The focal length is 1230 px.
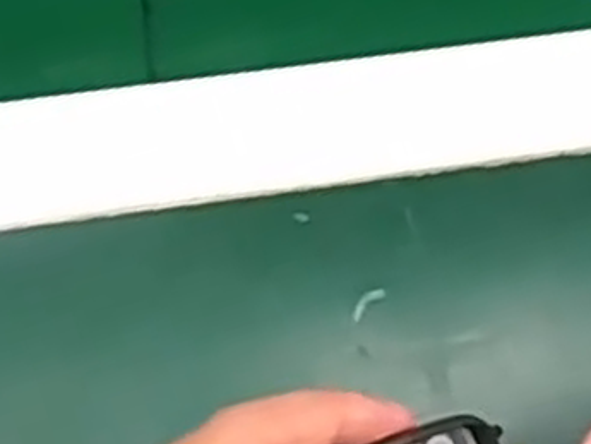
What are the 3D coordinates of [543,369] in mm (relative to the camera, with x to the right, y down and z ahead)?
(76, 45, 382)

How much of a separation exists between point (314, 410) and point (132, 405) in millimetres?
77

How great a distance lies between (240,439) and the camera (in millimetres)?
280

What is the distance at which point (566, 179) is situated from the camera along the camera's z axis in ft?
1.272

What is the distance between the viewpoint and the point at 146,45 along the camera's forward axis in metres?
0.392

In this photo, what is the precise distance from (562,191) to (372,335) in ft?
0.249

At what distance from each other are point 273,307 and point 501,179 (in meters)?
0.082

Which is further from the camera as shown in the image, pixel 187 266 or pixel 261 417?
pixel 187 266

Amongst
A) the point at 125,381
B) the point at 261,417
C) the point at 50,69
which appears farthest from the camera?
the point at 50,69

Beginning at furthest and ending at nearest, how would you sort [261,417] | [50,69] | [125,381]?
[50,69], [125,381], [261,417]

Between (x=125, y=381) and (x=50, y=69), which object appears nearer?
(x=125, y=381)

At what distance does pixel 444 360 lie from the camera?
1.226 ft

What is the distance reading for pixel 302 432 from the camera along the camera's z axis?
0.942 ft

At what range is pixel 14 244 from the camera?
1.166ft

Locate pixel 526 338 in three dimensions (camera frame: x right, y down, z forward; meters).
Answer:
(0.071, 0.036, 0.382)

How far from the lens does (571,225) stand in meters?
0.387

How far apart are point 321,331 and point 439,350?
0.038 meters

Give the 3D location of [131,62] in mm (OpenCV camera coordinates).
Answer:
(-52, -50, 389)

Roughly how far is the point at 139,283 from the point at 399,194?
8.4 centimetres

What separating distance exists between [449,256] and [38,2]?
0.153 m

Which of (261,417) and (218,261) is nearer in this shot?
(261,417)

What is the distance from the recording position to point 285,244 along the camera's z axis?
14.43 inches

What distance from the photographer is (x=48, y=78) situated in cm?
38.5
